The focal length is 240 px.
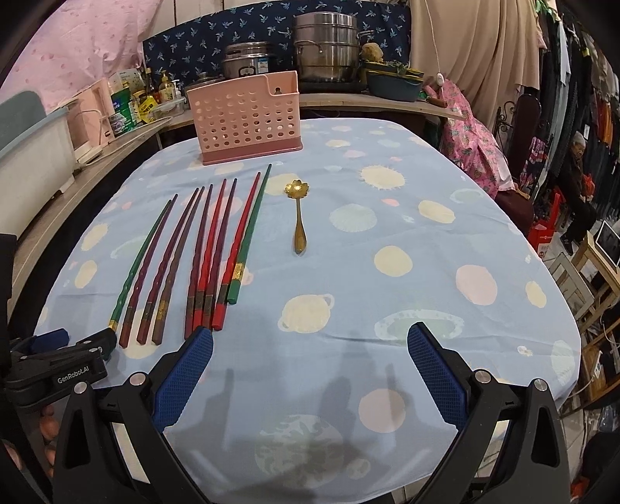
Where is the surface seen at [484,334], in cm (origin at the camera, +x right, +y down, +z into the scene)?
(13.7, 5.9, 14.9)

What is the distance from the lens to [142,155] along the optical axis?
519 millimetres

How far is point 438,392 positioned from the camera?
0.074m

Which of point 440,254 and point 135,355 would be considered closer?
point 135,355

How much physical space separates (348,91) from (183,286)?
0.951 m

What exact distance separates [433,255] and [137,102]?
49.20 inches

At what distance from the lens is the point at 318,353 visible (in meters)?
0.154

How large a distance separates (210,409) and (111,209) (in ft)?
1.321

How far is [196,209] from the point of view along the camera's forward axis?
0.281m

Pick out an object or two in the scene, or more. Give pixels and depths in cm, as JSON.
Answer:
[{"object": "blue tablecloth", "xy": [202, 256], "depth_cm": 22.3}, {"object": "gold flower-shaped spoon", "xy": [297, 217], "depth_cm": 25.6}, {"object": "pink perforated utensil holder", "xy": [248, 120], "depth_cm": 34.0}]

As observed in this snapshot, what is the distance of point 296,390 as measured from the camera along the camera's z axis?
0.136 m

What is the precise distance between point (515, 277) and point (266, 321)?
247 mm

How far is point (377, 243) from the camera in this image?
22.4cm

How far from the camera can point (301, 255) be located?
218 mm

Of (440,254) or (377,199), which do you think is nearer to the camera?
(440,254)

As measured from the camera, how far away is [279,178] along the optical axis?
319 mm

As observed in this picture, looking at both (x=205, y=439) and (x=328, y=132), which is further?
(x=328, y=132)

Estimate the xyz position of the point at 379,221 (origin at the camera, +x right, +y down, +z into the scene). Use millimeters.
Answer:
(71, -41, 246)
